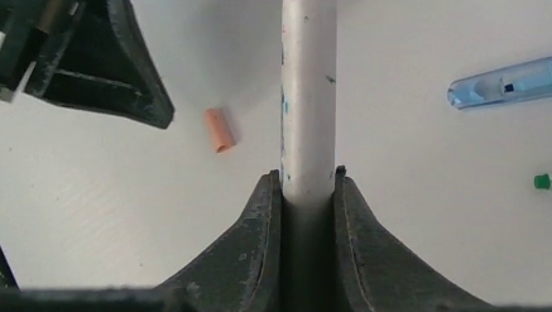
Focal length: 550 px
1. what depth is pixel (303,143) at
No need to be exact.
5 in.
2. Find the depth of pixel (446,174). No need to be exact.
14 in.
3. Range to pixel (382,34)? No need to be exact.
15 in.
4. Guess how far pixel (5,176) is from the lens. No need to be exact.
16 in.
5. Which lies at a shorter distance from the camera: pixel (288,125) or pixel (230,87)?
Pixel (288,125).
